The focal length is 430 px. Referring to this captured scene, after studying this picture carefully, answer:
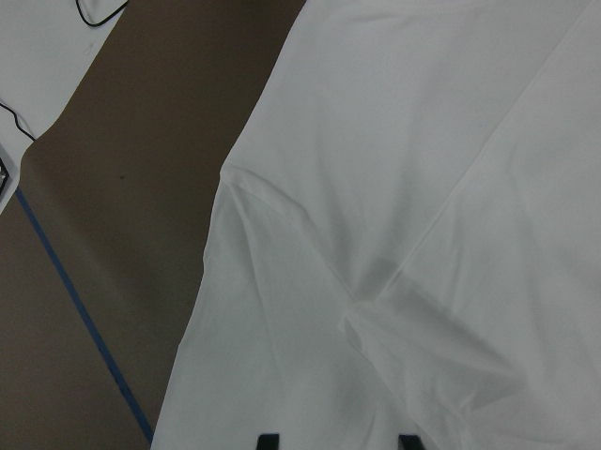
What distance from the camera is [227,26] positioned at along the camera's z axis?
0.345m

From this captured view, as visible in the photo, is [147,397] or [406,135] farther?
[147,397]

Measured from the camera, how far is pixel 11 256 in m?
0.469

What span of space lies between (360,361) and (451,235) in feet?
0.318

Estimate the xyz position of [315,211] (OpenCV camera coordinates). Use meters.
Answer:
(0.010, -0.008, 0.296)

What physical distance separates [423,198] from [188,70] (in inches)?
8.89

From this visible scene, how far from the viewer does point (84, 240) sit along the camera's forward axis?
16.23 inches

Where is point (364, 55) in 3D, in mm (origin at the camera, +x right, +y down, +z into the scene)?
(42, -111, 287)

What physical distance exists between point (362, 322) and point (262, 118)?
0.539 feet

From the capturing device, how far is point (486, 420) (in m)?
0.235

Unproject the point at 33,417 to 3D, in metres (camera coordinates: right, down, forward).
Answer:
(-0.270, 0.195, 0.434)

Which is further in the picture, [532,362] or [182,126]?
[182,126]

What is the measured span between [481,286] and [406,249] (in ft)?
0.154

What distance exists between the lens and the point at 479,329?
242mm

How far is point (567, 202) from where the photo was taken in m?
0.227

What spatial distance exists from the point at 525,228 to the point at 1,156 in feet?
2.465

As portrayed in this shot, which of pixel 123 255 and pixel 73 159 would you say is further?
pixel 73 159

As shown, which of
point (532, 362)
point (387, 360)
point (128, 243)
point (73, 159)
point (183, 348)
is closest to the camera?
point (532, 362)

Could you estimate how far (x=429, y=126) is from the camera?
263mm

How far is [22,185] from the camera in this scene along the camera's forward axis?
466mm

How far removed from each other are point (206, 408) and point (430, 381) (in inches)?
6.84

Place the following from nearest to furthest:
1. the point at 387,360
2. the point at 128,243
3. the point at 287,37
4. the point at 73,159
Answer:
the point at 387,360, the point at 287,37, the point at 128,243, the point at 73,159

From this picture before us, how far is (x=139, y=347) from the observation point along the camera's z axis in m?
0.370
